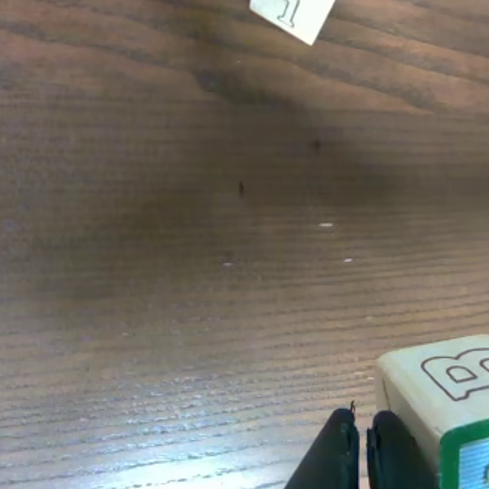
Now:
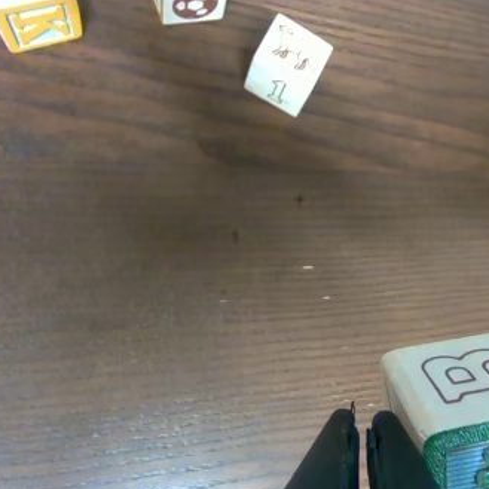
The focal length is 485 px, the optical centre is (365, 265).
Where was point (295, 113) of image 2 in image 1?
[310, 41]
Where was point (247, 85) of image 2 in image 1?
[253, 4]
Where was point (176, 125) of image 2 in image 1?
[168, 53]
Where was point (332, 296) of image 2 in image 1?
[354, 259]
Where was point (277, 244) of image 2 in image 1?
[290, 197]
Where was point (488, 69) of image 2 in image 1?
out of view
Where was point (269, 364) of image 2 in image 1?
[283, 337]
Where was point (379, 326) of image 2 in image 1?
[408, 293]
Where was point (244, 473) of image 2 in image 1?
[255, 460]
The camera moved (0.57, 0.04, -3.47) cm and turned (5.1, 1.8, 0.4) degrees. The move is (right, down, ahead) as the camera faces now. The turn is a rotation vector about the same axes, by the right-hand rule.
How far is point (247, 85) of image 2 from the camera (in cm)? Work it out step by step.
Match in image 1: (253, 4)
Lens distortion: small
Corrected for the turn = (253, 4) rotated by (-5.1, -1.8, -0.4) degrees = (240, 56)
Parallax in y = 56 - 85 = -29 px
Pixels from centre = 56 - 265 = -209 px
Depth = (focal length * move down - pixels from centre * move ahead) / parallax = (485 * 0.04 - (-209) * (-3.47)) / (-29) = (19.4 - 725.23) / (-29) = -705.83 / (-29) = 24.3 cm
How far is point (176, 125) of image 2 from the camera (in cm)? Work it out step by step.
Match in image 1: (168, 53)
Lens distortion: small
Corrected for the turn = (168, 53) rotated by (-5.1, -1.8, -0.4) degrees = (156, 102)
Parallax in y = 102 - 125 = -23 px
Pixels from centre = 102 - 265 = -163 px
Depth = (focal length * move down - pixels from centre * move ahead) / parallax = (485 * 0.04 - (-163) * (-3.47)) / (-23) = (19.4 - 565.61) / (-23) = -546.21 / (-23) = 23.7 cm
